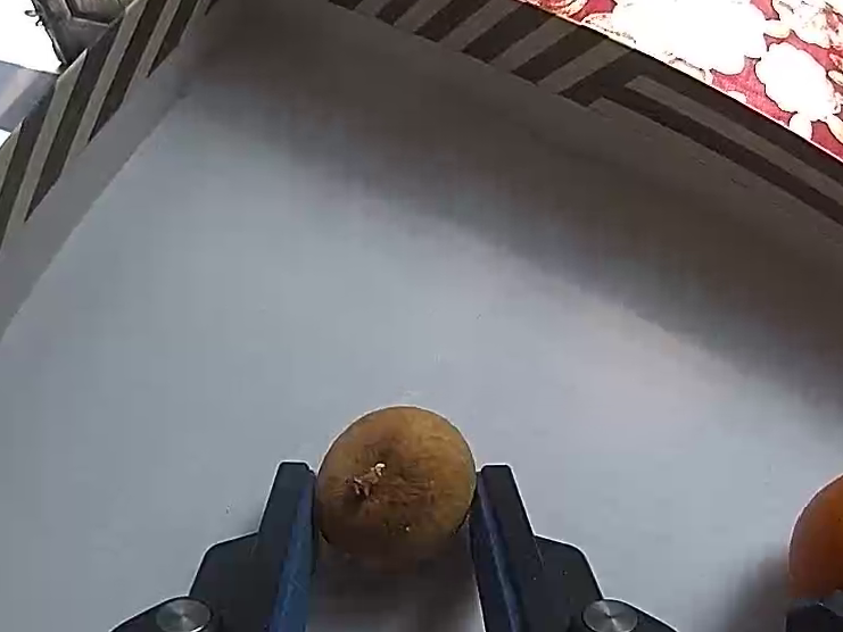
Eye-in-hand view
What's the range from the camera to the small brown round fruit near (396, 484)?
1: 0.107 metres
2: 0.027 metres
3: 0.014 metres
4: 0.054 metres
1
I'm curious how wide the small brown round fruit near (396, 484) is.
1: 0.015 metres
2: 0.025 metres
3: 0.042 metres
2
